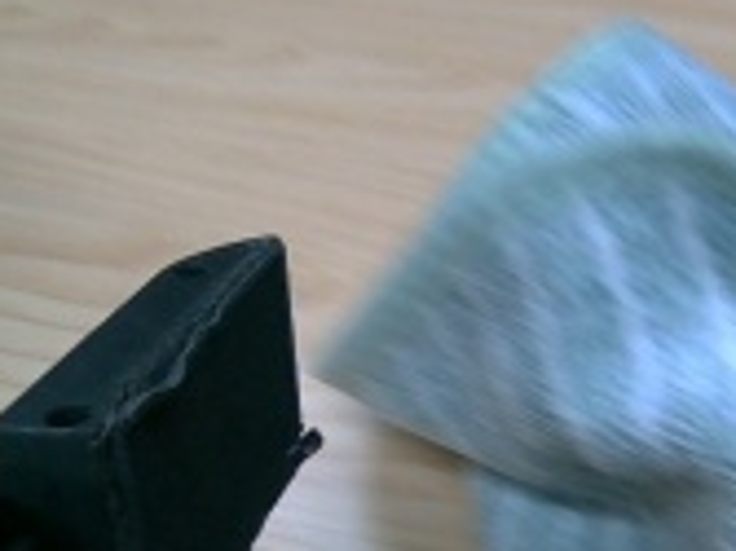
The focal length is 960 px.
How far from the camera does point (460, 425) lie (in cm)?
19.8

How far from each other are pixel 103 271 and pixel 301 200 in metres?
0.058

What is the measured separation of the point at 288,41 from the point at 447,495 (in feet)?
0.654

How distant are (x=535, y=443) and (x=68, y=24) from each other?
27.8 centimetres

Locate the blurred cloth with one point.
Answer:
(694, 398)

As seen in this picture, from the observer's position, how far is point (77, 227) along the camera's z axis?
30.2 cm

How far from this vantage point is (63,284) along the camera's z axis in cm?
28.6

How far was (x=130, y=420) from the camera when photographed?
0.073m

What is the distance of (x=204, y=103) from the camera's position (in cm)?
33.6

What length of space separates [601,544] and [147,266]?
0.510 ft

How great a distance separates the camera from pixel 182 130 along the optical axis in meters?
0.329

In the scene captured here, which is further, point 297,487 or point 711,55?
point 711,55

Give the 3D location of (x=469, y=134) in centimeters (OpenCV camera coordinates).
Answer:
(3.3, -4.5, 30.2)

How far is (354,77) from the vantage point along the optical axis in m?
0.334

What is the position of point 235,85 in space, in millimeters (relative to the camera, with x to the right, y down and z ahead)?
(-43, -65, 342)

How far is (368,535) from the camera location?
213 mm

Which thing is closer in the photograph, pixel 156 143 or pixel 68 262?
pixel 68 262
